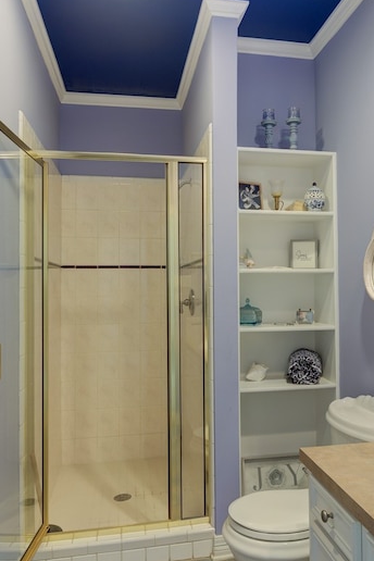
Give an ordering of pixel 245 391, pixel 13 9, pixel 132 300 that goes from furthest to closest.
pixel 132 300
pixel 245 391
pixel 13 9

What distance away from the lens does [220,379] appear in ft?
7.79

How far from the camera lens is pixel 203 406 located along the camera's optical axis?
2.44 metres

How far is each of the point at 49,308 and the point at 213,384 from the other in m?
1.11

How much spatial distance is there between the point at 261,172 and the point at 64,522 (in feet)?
6.97

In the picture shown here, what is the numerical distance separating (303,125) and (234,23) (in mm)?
722

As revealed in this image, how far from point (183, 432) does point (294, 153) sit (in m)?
1.58

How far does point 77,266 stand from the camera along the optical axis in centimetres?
327

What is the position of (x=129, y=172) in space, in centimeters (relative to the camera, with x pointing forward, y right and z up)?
(272, -31, 61)

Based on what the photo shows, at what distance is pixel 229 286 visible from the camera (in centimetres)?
238

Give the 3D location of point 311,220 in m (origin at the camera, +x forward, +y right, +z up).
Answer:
(2.74, 0.73, 0.35)

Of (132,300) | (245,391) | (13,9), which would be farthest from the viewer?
(132,300)

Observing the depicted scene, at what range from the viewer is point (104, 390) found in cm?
319

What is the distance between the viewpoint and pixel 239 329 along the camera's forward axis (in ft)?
7.98

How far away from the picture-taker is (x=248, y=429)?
9.14ft

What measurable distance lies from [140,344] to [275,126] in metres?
1.54

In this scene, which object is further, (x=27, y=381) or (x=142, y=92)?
(x=142, y=92)

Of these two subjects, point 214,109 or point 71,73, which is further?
point 71,73

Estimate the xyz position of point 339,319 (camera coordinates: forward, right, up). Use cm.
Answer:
(253, 82, -21)

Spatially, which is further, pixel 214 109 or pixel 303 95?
pixel 303 95

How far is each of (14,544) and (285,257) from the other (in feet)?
6.18

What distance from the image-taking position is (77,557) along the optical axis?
230 cm

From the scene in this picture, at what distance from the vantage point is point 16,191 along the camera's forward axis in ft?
6.80
